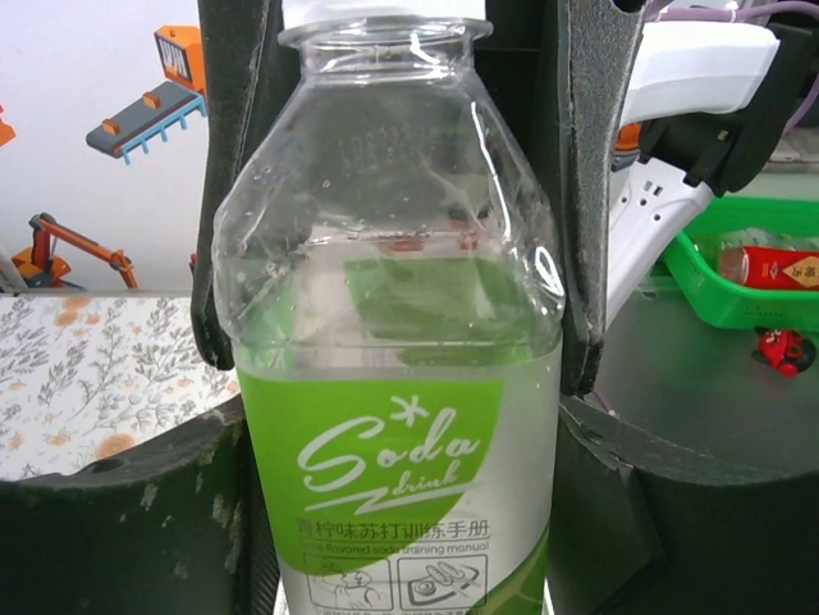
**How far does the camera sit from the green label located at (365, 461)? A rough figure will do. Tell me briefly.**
Looks like 8 cm.

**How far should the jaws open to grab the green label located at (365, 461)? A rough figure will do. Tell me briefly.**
roughly 4 cm

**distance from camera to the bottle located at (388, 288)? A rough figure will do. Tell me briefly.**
It's roughly 7 cm from the lens.

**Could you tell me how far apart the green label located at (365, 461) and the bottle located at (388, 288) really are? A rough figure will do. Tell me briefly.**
My estimate is 3 cm.

